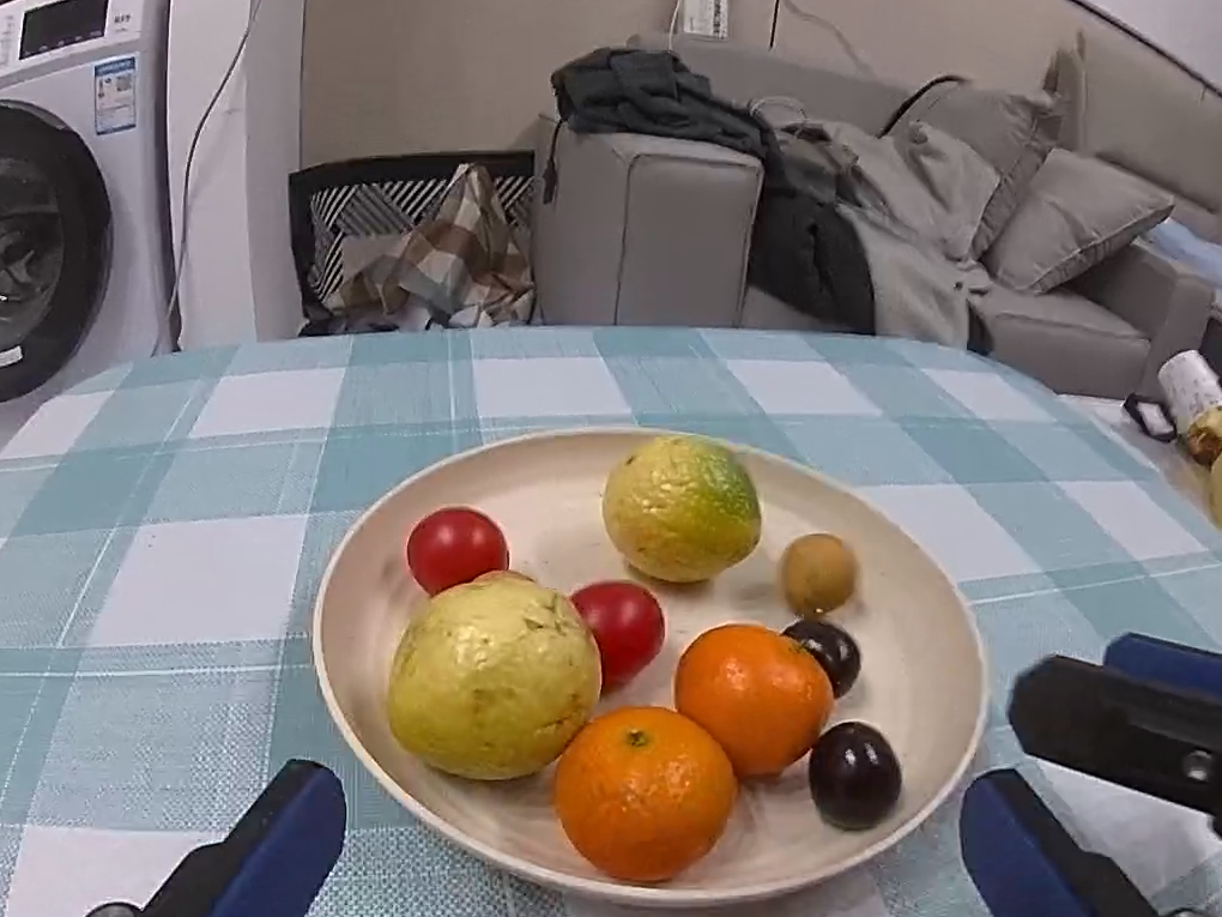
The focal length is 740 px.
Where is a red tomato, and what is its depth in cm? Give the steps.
Pixel: (453, 546)
Opposite edges: (406, 562), (499, 529)
Size in pixels = √((499 - 406)² + (562 - 529)²) = 99 px
True size ≈ 3.0 cm
Distance = focal length × true size / size in pixels = 740 × 3.0 / 99 = 22.4 cm
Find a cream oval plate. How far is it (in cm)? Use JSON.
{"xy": [539, 487], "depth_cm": 27.8}
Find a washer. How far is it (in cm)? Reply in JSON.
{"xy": [67, 242], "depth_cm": 75.3}
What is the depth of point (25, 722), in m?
0.164
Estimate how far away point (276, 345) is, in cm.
40.7
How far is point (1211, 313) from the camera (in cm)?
127.8
